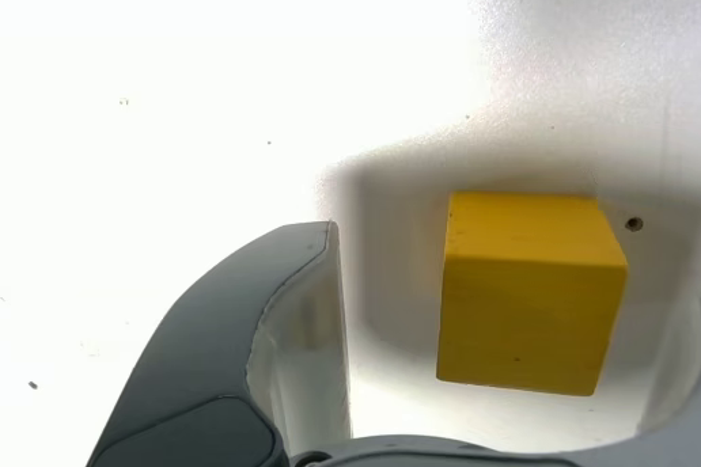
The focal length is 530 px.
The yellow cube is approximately 3.9 cm in width.
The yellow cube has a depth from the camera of 11.7 cm.
